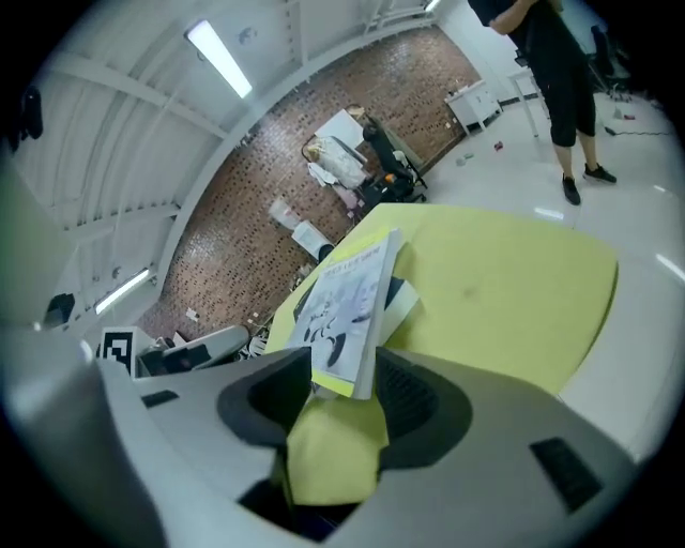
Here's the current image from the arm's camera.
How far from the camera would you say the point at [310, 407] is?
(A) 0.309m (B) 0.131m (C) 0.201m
C
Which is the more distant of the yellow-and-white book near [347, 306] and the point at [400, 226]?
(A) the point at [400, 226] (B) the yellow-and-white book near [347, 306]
A
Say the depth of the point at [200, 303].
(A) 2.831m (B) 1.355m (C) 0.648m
A
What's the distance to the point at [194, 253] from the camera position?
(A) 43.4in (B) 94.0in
B
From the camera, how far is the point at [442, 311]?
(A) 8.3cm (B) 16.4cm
B
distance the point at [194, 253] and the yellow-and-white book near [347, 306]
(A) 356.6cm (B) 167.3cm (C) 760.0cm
A
